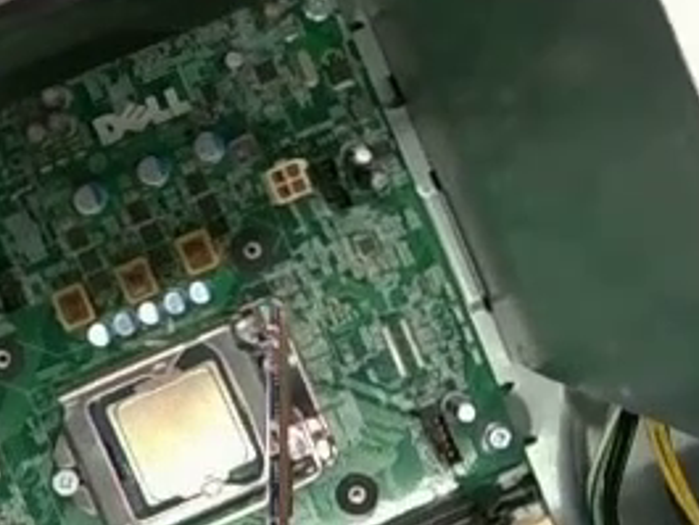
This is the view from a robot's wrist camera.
In terms of distance to the camera, between point [594, 6] and point [69, 283] the larger belongs to point [69, 283].
Along the camera's viewing axis, point [367, 133] is 296 millimeters out.
The camera sees point [687, 299] at a depth of 193 millimeters.
The depth of point [668, 280] is 198 millimeters.
In camera coordinates, point [56, 14] has a depth of 171 millimeters.
The estimated distance from point [594, 6] to point [668, 280] is 53 millimeters.
Point [407, 96] is at a depth of 300 millimeters.
